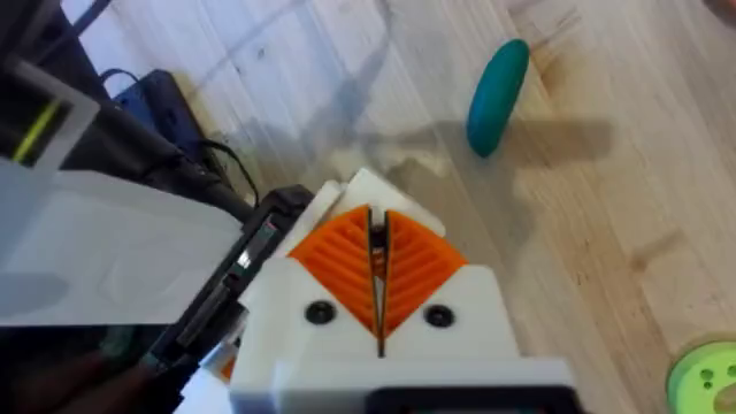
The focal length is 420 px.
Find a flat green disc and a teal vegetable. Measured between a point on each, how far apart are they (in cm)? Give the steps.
Flat green disc: pixel (704, 374), depth ≈ 33.6 cm
Teal vegetable: pixel (497, 98), depth ≈ 31.8 cm
Difference across the image ≈ 27.7 cm
Depth difference = 33.6 − 31.8 = 1.8 cm
Total distance = √(difference across the image² + depth difference²) = √(27.7² + 1.8²) = 27.8 cm
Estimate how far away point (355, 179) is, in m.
0.20
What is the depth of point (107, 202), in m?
0.14
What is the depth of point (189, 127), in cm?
39.0
